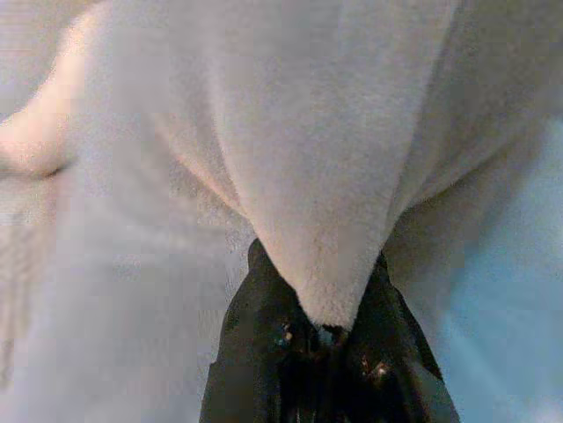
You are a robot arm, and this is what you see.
**Question:** What distance separates the point at (398, 203) from the camera in m? Digits only.
**Answer:** 0.060

**Question:** What distance is the point at (191, 37) from the camera at in m? Digits only.
**Answer:** 0.071

**Question:** Give the depth of the point at (471, 244) relative to the camera. Use m. Digits only.
**Answer:** 0.096

